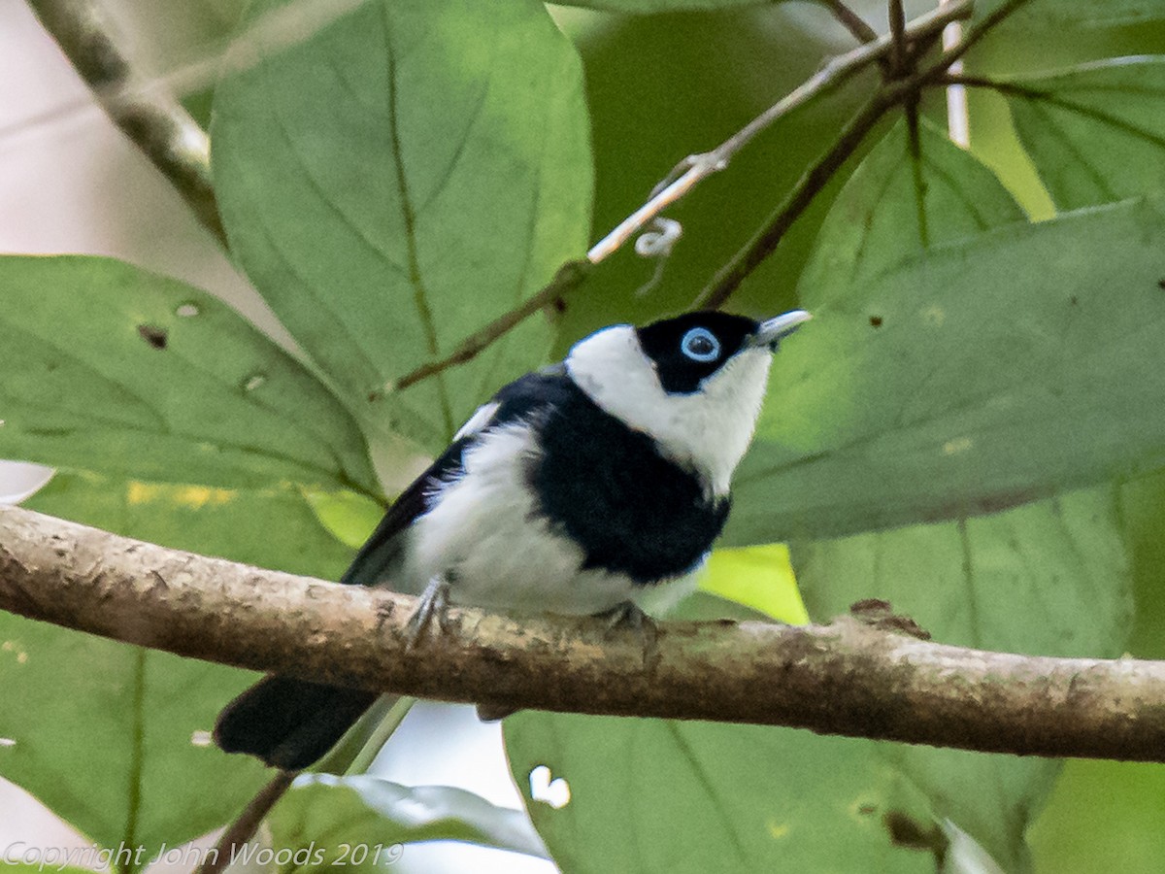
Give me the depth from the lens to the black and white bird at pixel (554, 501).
roughly 13.9 in
